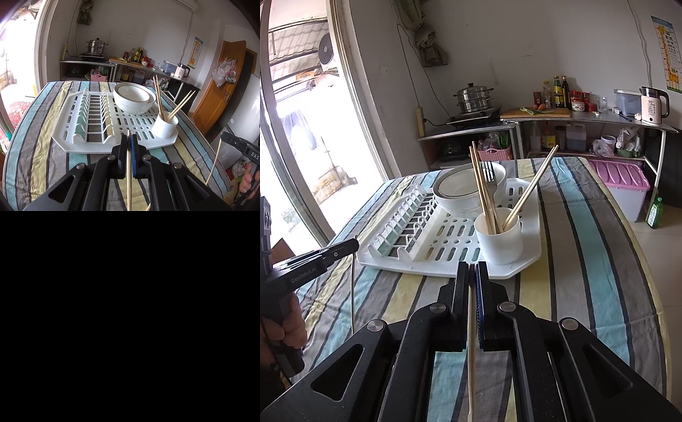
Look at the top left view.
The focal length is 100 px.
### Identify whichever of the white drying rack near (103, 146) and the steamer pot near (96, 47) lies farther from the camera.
the steamer pot

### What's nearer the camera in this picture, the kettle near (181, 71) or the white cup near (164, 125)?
the white cup

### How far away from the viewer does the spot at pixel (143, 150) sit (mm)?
91 mm

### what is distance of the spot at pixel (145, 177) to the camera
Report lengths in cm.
6.7 cm

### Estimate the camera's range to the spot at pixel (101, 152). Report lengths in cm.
21.0 cm

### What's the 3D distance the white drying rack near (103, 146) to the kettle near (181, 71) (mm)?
1424 mm

